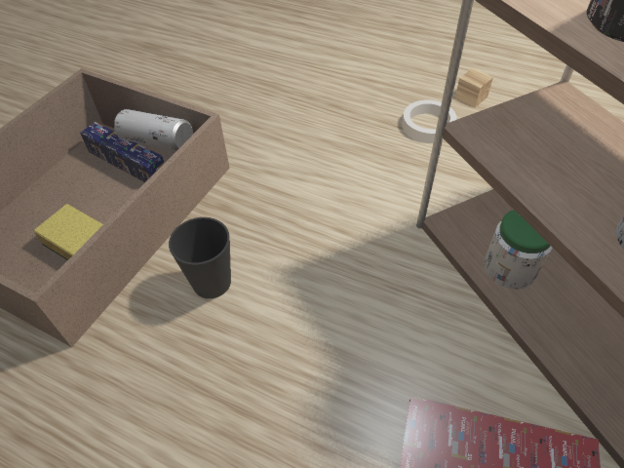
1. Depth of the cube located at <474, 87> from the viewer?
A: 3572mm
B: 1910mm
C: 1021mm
C
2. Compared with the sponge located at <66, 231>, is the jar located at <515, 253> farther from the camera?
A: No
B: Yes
A
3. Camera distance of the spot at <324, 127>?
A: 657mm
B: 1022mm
B
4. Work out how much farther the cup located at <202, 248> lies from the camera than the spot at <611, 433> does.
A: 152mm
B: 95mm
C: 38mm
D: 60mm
A
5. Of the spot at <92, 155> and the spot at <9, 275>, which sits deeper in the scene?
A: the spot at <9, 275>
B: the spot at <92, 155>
B
